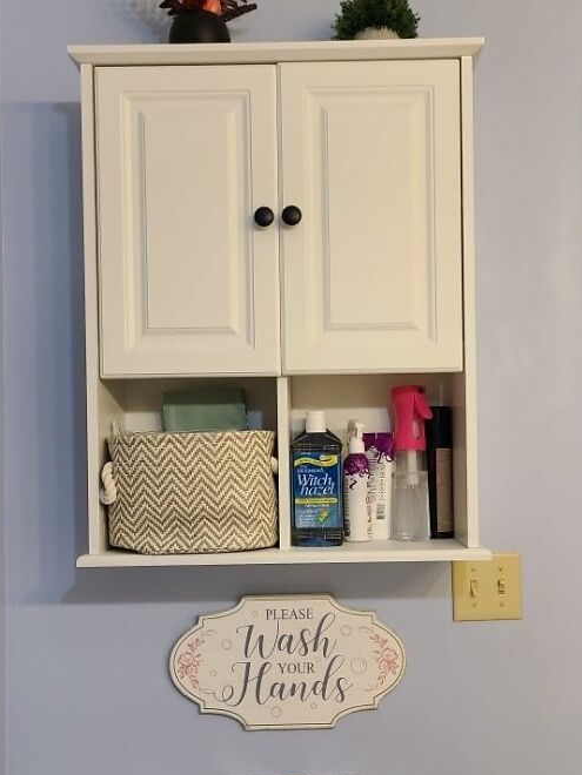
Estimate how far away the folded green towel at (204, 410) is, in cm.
147.7
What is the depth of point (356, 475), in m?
1.451
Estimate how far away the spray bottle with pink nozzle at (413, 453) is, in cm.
145.9
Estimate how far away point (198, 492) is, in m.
1.345
